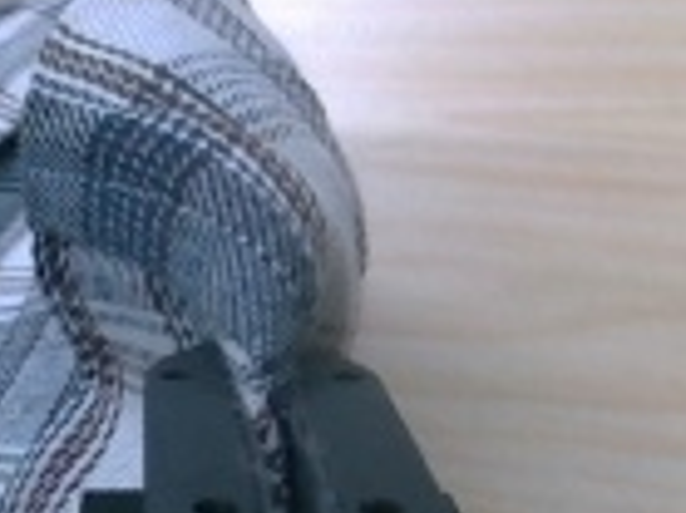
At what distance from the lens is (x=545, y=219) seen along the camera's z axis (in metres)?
0.25

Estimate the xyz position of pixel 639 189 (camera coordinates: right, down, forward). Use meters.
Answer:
(0.062, -0.014, 0.248)

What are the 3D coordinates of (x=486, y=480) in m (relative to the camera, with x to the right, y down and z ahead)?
(0.026, 0.042, 0.205)

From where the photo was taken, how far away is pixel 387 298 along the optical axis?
0.792ft

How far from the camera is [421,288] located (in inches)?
9.52

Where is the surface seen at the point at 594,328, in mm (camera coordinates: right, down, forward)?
(49, 15, 225)

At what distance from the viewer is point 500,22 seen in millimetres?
302

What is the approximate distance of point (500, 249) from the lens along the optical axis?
245mm

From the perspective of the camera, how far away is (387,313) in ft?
0.78

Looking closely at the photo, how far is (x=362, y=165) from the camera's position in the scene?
275 millimetres

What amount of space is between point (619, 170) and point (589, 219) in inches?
0.62

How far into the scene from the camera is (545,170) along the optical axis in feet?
0.85

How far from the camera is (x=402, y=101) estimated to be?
288 mm
